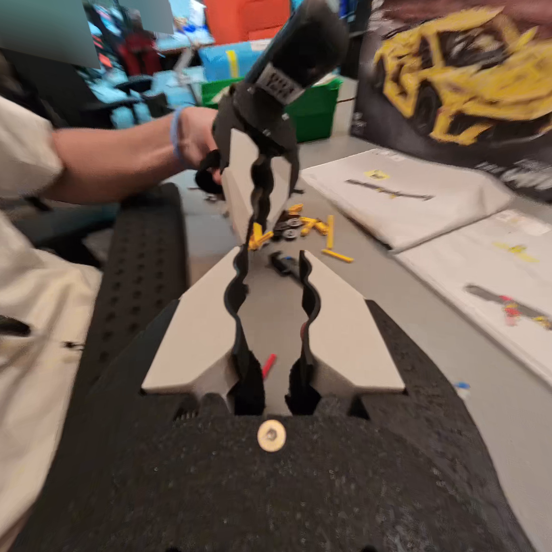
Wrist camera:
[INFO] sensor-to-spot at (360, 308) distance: 4 inches.
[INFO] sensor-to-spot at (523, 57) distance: 11 inches.
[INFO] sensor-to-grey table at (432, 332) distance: 8 inches.
